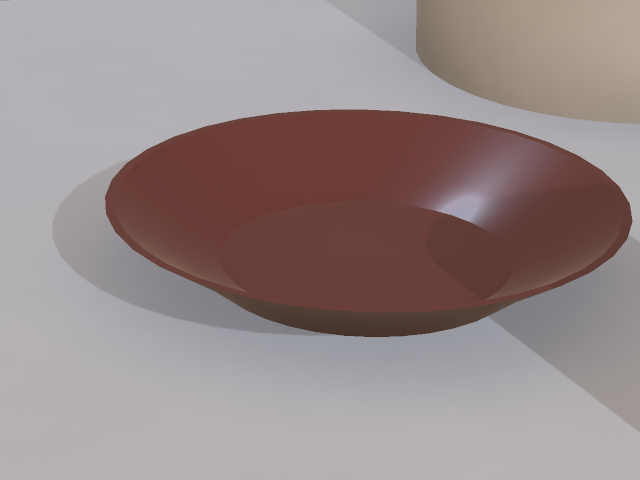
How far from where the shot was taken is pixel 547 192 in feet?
2.43

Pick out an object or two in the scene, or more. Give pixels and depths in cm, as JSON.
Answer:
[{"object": "plate", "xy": [368, 217], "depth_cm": 74.7}]

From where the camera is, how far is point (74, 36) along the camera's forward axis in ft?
3.04

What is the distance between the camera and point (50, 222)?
2.451 ft

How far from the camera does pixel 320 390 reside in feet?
2.10

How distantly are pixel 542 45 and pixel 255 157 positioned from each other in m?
0.14

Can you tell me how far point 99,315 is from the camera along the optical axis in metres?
0.68

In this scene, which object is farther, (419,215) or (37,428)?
(419,215)

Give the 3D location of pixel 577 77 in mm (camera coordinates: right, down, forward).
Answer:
(97, -61, 843)

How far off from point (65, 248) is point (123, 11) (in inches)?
9.91

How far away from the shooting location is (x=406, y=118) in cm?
78.0

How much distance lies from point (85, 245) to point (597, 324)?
0.17 meters

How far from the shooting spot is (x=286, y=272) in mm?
705

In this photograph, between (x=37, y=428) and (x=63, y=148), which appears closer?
(x=37, y=428)

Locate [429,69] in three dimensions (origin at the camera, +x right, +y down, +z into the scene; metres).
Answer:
(0.044, -0.068, 0.898)

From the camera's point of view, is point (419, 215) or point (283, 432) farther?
point (419, 215)

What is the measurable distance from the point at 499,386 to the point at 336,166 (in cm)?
14.8

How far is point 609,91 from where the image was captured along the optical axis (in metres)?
0.84
